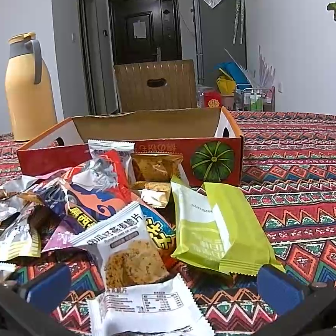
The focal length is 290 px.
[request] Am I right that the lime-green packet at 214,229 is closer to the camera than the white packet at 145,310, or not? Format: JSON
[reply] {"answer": false}
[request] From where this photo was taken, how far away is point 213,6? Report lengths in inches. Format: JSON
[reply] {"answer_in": 111.1}
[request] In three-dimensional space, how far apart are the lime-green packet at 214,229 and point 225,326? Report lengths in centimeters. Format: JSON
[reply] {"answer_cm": 10.4}
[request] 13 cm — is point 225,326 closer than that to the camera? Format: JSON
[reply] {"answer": false}
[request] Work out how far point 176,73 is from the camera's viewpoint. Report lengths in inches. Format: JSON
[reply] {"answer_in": 53.9}
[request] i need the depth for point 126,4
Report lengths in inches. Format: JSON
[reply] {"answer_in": 173.7}
